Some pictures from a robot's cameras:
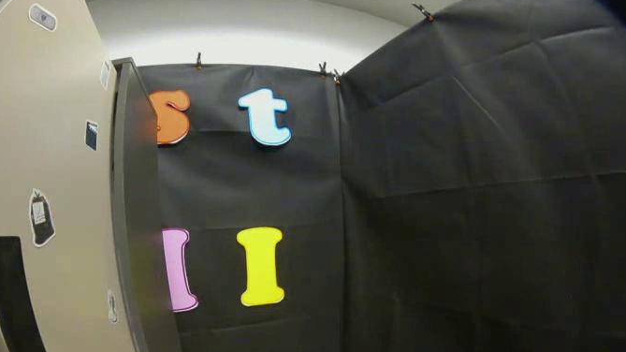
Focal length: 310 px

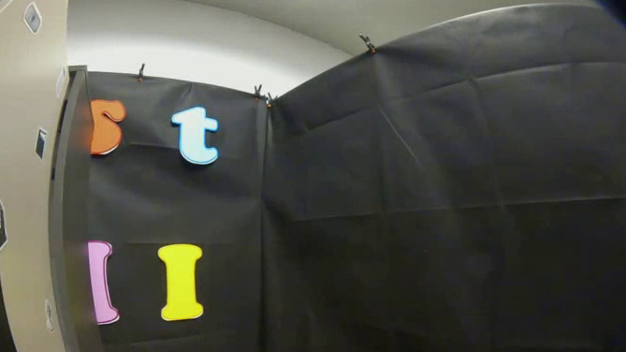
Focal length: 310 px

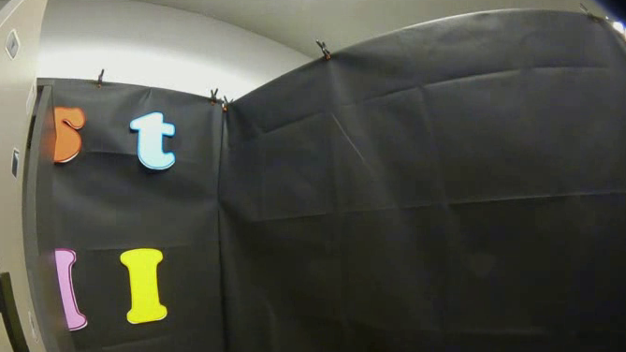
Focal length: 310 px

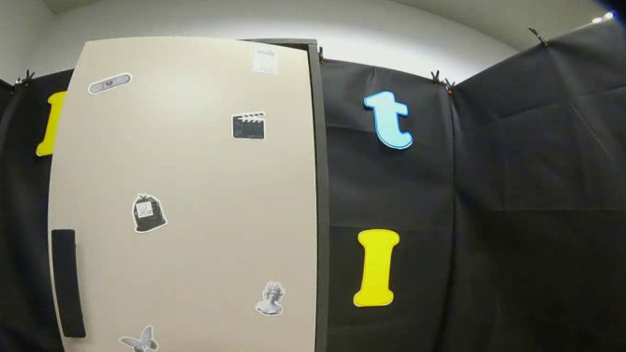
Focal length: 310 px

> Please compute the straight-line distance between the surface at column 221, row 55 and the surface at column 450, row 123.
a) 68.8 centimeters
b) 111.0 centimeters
b) 111.0 centimeters
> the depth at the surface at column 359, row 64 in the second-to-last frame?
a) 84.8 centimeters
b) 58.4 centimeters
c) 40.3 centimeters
a) 84.8 centimeters
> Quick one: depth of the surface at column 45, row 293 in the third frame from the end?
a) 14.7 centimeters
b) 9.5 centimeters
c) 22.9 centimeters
c) 22.9 centimeters
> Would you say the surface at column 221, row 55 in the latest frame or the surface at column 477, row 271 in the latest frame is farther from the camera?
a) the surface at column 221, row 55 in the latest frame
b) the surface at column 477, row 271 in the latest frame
b) the surface at column 477, row 271 in the latest frame
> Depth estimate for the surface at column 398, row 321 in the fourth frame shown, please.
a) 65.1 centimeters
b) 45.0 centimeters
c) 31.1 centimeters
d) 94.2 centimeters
d) 94.2 centimeters
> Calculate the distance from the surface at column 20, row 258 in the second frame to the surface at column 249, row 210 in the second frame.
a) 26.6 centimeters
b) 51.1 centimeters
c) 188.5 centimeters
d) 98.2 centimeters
d) 98.2 centimeters
